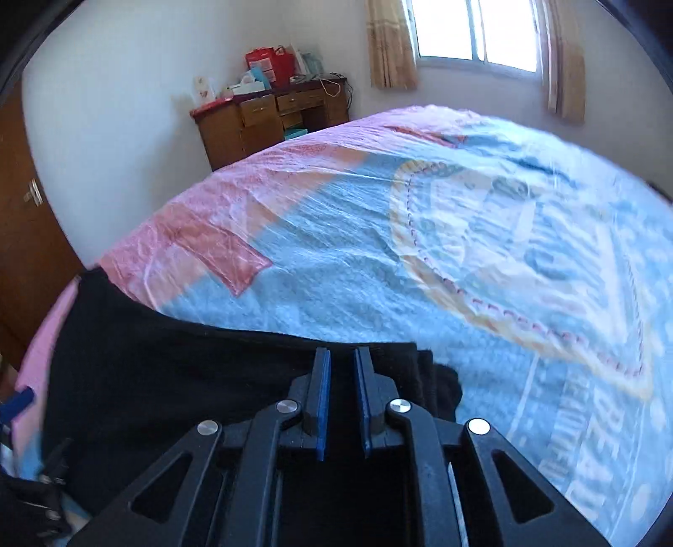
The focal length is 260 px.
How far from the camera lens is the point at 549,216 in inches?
8.64

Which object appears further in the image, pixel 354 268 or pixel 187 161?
pixel 187 161

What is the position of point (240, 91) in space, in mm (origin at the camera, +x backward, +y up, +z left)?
(-1253, 1317, 656)

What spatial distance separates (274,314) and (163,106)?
199.2 cm

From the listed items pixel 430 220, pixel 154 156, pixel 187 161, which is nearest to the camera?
pixel 430 220

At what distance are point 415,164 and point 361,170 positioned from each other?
0.08 m

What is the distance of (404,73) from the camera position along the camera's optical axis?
1.36 m

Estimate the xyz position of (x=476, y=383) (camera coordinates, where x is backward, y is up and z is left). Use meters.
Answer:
(-0.121, -0.052, -0.076)

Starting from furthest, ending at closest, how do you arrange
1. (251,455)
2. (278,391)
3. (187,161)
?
(187,161), (278,391), (251,455)

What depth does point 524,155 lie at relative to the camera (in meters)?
0.39

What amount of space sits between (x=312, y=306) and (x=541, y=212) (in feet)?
0.93

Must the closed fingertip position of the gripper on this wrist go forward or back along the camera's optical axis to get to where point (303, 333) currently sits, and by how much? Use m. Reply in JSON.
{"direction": "forward", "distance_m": 0.029}

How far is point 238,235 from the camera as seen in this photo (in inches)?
9.26

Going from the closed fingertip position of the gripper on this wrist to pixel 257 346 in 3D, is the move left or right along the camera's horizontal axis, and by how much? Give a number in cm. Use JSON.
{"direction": "left", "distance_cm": 4.3}

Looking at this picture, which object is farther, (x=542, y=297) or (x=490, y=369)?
(x=542, y=297)

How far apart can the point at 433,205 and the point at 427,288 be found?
121 mm

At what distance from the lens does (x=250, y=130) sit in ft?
4.26

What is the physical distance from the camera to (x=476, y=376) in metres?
0.12

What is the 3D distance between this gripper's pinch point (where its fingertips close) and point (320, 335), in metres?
0.03

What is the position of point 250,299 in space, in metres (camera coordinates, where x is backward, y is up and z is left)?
(-0.180, -0.007, 0.065)

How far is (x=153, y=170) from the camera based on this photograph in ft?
4.31

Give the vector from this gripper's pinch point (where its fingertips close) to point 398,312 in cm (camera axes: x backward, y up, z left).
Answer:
(-3.3, 2.2, -3.7)

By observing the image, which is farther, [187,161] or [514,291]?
[187,161]

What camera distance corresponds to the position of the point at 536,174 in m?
0.31

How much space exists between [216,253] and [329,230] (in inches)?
4.21

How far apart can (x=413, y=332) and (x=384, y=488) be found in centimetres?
9.2

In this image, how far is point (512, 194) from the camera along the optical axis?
257mm
